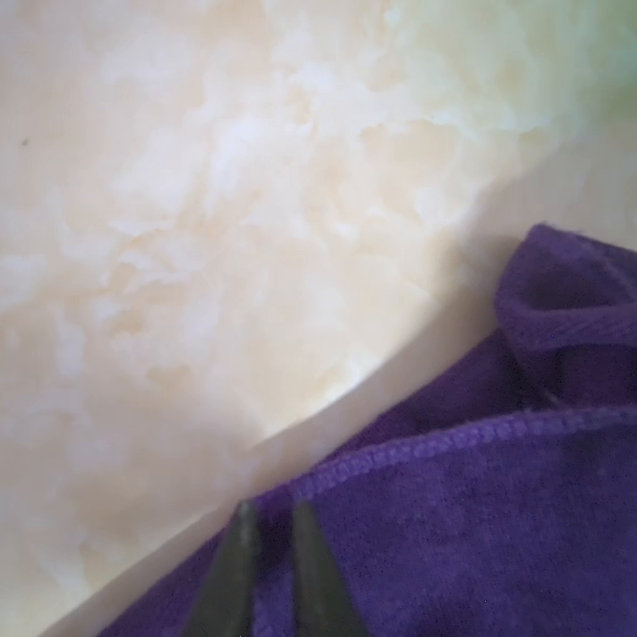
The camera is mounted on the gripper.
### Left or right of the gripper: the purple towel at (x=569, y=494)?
right

